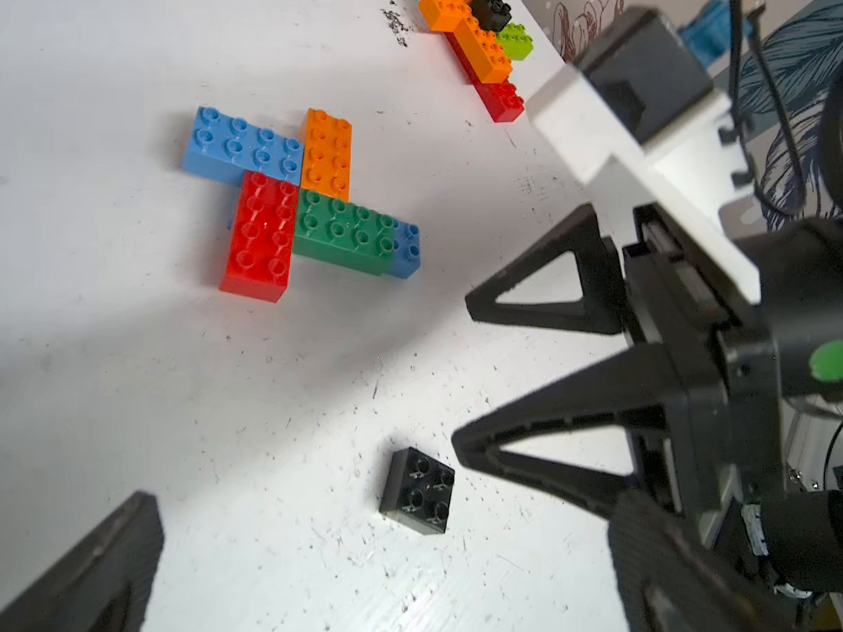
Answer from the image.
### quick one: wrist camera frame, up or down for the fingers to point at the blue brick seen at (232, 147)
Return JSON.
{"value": "up"}

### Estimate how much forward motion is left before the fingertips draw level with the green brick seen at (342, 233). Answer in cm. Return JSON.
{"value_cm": 18.5}

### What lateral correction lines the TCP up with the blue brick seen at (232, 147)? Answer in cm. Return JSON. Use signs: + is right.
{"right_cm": -8.5}

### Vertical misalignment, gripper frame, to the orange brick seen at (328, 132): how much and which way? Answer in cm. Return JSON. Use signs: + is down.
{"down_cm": -1.3}

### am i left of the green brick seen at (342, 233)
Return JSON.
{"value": false}

